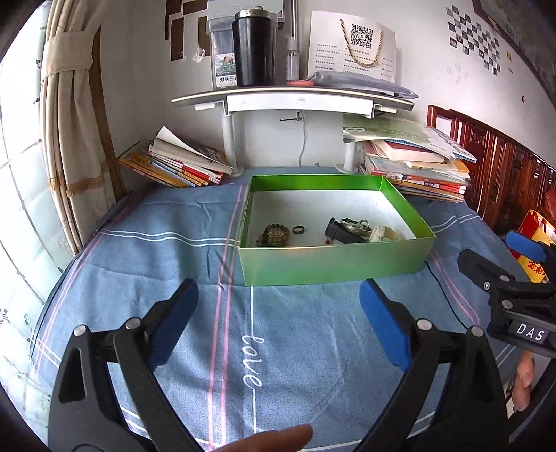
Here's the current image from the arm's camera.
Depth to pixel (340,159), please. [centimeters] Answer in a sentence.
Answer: Pixel (340,159) is at a depth of 65.4 centimeters.
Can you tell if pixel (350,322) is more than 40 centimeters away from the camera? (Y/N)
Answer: N
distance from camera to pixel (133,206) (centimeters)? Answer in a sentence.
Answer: The range from the camera to pixel (133,206) is 46.4 centimeters.
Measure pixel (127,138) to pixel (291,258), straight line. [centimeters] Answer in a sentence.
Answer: The distance from pixel (127,138) to pixel (291,258) is 57.7 centimeters.
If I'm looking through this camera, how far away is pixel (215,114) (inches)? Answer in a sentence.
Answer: Pixel (215,114) is at a depth of 21.7 inches.
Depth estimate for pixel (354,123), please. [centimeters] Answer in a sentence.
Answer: Pixel (354,123) has a depth from the camera of 42.3 centimeters.
